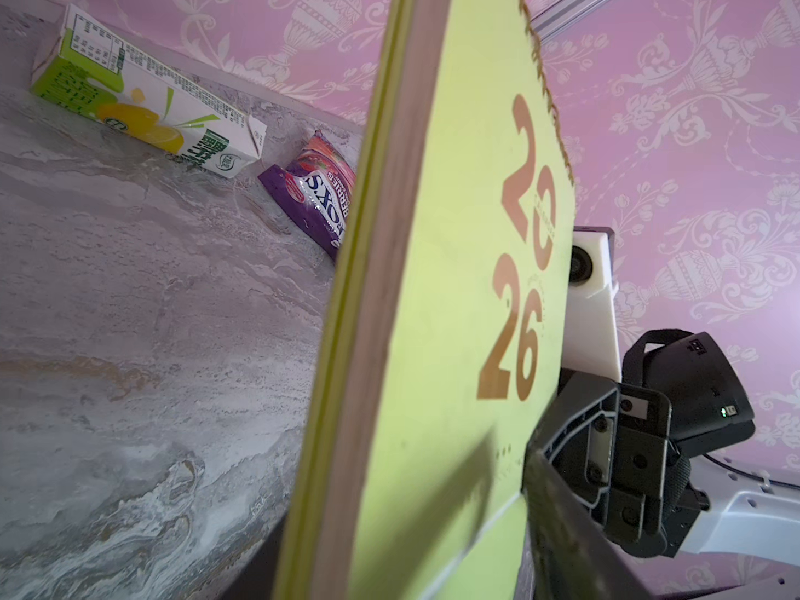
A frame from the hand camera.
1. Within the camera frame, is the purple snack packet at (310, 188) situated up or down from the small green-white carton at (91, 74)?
Down.
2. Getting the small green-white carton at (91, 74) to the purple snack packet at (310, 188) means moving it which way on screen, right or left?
Right.
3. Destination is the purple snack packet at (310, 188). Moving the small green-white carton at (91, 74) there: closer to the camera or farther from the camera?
Farther.
